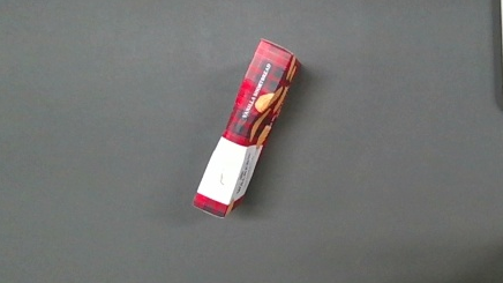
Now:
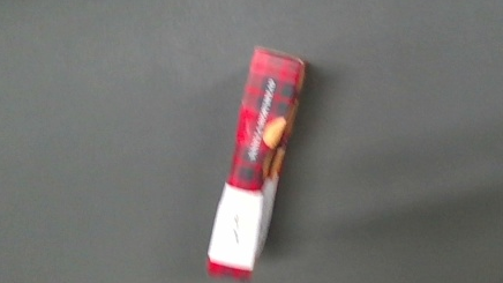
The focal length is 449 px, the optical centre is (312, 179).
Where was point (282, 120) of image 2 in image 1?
[272, 95]
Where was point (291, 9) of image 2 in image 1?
[294, 22]
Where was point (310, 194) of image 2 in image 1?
[286, 168]
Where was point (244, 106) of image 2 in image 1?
[245, 79]
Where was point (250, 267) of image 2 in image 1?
[230, 204]
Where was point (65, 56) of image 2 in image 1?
[115, 28]
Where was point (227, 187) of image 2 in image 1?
[221, 139]
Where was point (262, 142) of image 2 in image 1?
[254, 108]
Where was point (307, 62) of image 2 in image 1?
[300, 63]
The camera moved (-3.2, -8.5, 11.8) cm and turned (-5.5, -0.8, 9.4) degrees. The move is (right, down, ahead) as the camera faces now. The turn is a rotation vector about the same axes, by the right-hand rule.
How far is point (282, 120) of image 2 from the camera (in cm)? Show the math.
Same point in image 1: (272, 95)
Lens distortion: small
With the camera's turn undone = (272, 95) rotated by (5.5, 0.8, -9.4) degrees = (260, 57)
Shift in y = 57 - 120 = -63 px
Pixels from centre = 57 - 179 = -122 px
Depth = (focal length * move down - pixels from centre * move ahead) / shift = (449 * (-8.5) - (-122) * 11.8) / (-63) = (-3816.5 - (-1439.6)) / (-63) = -2376.9 / (-63) = 37.7 cm
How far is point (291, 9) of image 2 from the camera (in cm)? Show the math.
Same point in image 1: (294, 22)
Lens distortion: small
With the camera's turn undone = (294, 22) rotated by (5.5, 0.8, -9.4) degrees = (270, -23)
Shift in y = -23 - 9 = -32 px
Pixels from centre = -23 - 179 = -202 px
Depth = (focal length * move down - pixels from centre * move ahead) / shift = (449 * (-8.5) - (-202) * 11.8) / (-32) = (-3816.5 - (-2383.6)) / (-32) = -1432.9 / (-32) = 44.8 cm
